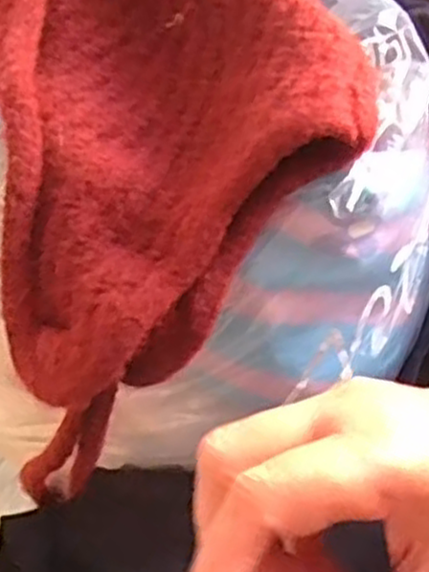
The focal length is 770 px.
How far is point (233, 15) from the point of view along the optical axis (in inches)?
16.03

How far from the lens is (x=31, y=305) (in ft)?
1.340

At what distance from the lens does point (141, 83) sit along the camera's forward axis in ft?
1.404

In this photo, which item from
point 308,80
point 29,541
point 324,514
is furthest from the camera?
point 29,541

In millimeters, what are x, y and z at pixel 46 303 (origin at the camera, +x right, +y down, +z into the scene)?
(-87, 9, 408)

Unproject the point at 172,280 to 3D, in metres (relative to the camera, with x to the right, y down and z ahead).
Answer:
(-0.020, -0.003, 0.380)

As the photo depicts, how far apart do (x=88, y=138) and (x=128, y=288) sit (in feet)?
0.288

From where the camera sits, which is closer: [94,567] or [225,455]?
[225,455]

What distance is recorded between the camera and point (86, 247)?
0.399 m

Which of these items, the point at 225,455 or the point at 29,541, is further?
the point at 29,541

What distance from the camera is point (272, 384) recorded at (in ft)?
1.536

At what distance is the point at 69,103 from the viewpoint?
414 mm

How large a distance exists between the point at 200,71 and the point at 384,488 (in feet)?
0.889

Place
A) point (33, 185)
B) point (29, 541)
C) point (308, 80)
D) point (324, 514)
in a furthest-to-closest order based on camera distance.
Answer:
point (29, 541), point (33, 185), point (308, 80), point (324, 514)

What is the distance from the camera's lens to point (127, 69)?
0.429m

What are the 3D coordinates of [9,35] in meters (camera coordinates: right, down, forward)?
(-0.111, -0.135, 0.412)

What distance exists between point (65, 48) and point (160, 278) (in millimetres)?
149

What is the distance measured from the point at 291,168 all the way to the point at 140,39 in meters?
0.126

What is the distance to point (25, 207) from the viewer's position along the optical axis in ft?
1.320

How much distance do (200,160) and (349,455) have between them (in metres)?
0.221

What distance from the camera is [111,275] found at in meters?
0.386

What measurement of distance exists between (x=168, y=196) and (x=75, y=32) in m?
0.114

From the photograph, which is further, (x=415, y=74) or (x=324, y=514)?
(x=415, y=74)
